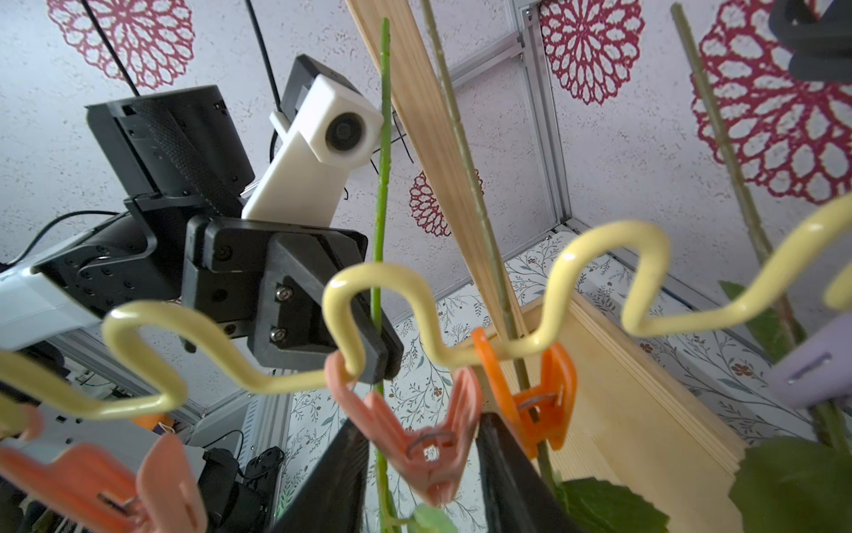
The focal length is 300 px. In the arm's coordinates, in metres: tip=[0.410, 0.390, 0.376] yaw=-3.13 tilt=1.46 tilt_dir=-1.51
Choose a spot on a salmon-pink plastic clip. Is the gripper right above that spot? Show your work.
Salmon-pink plastic clip: pixel (371, 419)
Where the gripper would land: (424, 431)
Gap right in the image ≈ -0.006 m
Gap up in the image ≈ -0.006 m (measured parallel to the ground, though from here the point appears above the landing spot)
Image right, in the arm's axes = (cos(yaw), sin(yaw)) = (cos(-3.13), sin(-3.13)) = (-1.000, -0.012)
Image up, in the arm's axes = (-sin(yaw), cos(yaw)) = (0.012, -1.000)
Move = gap right * image right + gap up * image up = -0.006 * (-1.000, -0.012) + (-0.006) * (0.012, -1.000) = (0.006, 0.006) m
New position = tip + move = (0.410, 0.390) + (0.006, 0.006) = (0.416, 0.396) m
Distance to move = sqrt(0.006^2 + 0.006^2) = 0.008 m
Lined up (within 0.02 m)? 0.008 < 0.02, so yes
